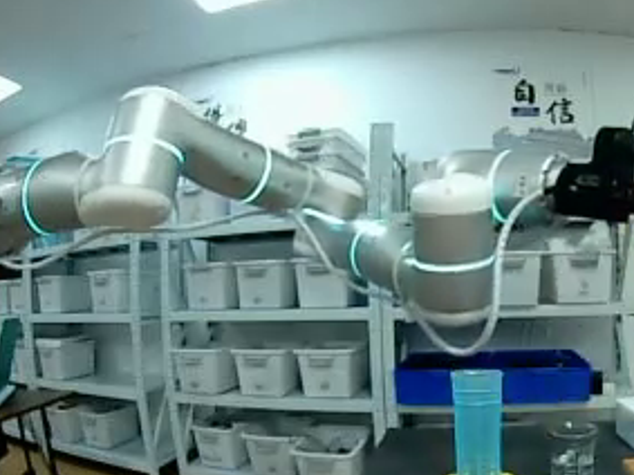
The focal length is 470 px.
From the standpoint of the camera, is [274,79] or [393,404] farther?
[274,79]

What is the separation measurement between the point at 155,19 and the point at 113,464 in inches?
107.39

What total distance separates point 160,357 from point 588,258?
2530 millimetres

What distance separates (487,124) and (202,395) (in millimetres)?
2115

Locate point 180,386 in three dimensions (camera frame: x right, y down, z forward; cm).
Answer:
(-77.5, 74.2, 239.4)

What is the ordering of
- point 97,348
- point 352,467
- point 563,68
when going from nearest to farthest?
point 352,467, point 563,68, point 97,348

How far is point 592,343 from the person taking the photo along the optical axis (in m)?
2.157

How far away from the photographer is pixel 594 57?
235.7 centimetres

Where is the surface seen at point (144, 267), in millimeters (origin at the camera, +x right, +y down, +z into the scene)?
(-1062, 141, 2739)

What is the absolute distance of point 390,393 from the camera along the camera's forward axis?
1.983 metres

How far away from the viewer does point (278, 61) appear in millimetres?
3020

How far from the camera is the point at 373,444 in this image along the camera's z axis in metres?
2.150

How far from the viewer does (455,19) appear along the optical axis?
8.360ft

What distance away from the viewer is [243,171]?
2.364ft

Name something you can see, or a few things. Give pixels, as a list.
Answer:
- beaker [572, 453]

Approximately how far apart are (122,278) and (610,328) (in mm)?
2736

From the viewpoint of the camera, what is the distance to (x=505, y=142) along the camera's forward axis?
246.2 cm

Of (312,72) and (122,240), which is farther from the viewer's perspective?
(312,72)
